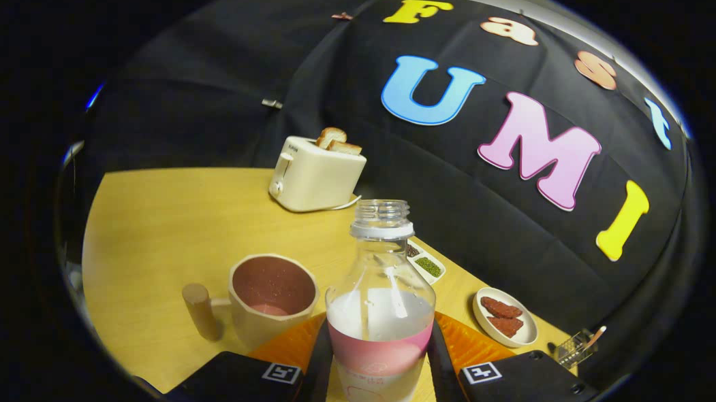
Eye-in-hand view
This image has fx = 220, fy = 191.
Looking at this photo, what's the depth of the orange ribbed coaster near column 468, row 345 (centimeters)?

7.8

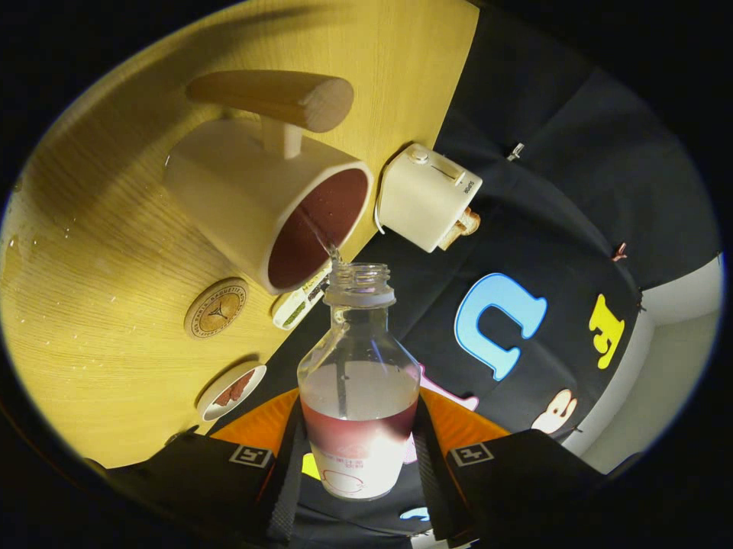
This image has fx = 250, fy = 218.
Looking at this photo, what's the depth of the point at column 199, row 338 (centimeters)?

23.4

